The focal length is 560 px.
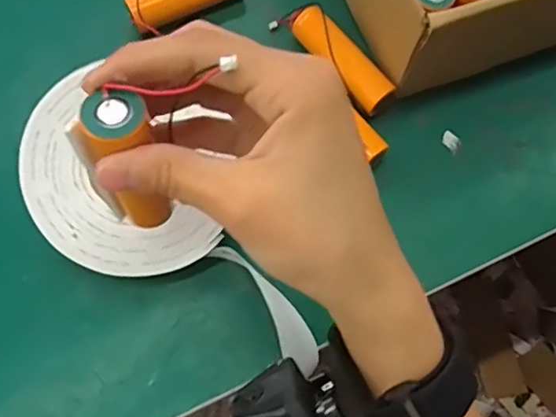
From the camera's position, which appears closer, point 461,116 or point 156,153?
point 156,153

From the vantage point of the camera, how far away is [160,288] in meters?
0.30

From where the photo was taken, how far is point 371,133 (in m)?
0.31

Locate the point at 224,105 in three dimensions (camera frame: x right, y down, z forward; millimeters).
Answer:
(-21, -40, 220)

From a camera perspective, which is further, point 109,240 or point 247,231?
point 109,240

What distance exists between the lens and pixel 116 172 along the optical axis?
0.609ft

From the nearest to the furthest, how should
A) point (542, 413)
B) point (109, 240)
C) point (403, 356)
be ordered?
point (403, 356), point (109, 240), point (542, 413)

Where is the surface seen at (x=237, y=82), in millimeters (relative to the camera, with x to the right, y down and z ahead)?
(-13, -40, 179)

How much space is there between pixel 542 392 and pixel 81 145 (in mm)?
814

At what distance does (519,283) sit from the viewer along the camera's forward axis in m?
0.84

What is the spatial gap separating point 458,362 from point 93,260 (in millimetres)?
180

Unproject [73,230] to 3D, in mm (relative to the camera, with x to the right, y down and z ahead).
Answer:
(-102, 11, 281)

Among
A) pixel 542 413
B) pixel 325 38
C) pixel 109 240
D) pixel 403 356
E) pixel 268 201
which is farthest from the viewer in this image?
pixel 542 413

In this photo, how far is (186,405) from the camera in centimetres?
28.0

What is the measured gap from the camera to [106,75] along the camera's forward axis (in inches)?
7.20

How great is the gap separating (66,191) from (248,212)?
141mm

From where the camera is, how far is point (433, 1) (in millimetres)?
275

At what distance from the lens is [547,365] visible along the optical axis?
2.629 ft

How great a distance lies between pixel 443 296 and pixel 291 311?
1.841ft

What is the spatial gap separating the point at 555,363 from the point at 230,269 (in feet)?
2.22

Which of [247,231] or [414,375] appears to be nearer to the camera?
[247,231]

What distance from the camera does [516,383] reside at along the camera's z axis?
0.78 m
